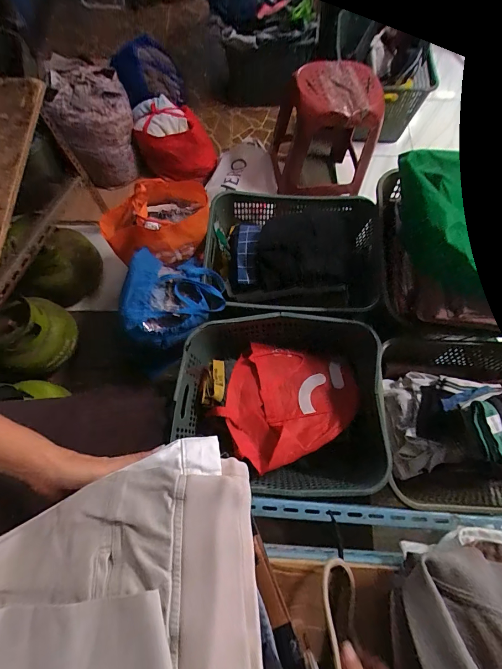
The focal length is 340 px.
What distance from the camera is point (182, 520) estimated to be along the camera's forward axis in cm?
28.6

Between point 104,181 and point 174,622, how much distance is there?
1909mm

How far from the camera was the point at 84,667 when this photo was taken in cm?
24.4

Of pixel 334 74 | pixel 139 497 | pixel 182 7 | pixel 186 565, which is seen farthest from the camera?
pixel 182 7

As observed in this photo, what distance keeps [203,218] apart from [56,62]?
1.152 meters

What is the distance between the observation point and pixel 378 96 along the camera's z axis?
47.38 inches

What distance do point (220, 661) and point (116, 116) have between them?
1857 millimetres

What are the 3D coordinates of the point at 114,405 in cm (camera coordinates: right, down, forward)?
(-54.1, 28.2, 134.8)

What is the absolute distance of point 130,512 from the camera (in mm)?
296

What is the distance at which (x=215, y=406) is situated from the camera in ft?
3.178

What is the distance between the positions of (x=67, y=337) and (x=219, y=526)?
1059 mm

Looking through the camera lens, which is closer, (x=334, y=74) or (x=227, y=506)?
(x=227, y=506)

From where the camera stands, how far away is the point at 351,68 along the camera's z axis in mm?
1222

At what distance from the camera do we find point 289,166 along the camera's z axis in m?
1.379

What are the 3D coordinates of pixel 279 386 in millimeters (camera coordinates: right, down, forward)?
(85, 153, 1007)

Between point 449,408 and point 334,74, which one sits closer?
point 449,408

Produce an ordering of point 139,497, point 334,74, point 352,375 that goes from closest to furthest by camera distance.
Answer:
point 139,497, point 352,375, point 334,74

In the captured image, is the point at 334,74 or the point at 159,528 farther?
the point at 334,74

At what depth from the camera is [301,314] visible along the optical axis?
3.316ft

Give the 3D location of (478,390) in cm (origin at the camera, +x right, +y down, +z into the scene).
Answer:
(59.0, 14.6, 88.0)

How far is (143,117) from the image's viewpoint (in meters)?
1.518

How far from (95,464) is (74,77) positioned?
1.815 meters

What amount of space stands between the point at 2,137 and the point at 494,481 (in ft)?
5.565
